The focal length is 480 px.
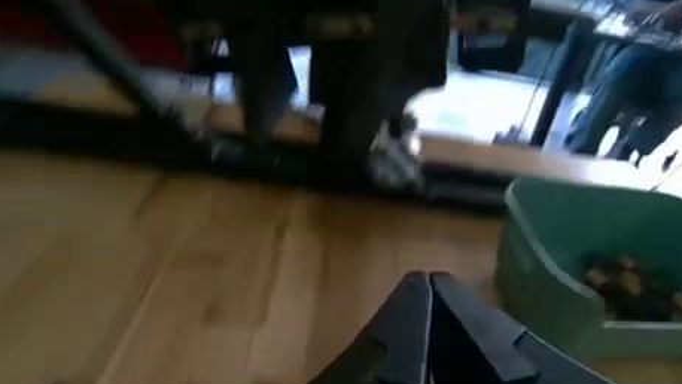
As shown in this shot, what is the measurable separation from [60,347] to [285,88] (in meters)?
0.217

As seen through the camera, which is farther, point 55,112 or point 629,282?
point 55,112

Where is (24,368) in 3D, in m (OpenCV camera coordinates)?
(-0.184, 0.103, 0.295)

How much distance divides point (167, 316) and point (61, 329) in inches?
2.44

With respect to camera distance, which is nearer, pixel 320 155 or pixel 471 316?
pixel 471 316

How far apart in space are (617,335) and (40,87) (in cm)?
65.2

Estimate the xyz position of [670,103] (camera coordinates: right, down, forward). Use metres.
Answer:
(1.723, -0.465, 2.370)

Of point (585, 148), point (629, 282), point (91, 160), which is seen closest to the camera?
point (629, 282)

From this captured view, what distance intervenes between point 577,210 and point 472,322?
405 mm

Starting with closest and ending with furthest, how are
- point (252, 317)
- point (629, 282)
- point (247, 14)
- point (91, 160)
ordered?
point (247, 14) → point (252, 317) → point (629, 282) → point (91, 160)

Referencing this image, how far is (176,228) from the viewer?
1.377 feet

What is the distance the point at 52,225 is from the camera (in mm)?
403

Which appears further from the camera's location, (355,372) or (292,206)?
(292,206)

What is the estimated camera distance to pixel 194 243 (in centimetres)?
40.6

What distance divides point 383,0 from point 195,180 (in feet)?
1.026

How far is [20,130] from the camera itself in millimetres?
483

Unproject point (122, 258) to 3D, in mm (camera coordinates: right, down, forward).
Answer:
(-165, 51, 382)

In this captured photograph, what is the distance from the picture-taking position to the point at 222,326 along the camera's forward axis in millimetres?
336

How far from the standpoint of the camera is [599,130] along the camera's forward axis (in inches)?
101.33

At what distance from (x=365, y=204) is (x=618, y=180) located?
14.26 inches

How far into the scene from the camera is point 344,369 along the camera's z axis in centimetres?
6.3

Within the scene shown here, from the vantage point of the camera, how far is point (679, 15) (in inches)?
85.62

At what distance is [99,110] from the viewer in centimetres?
53.6
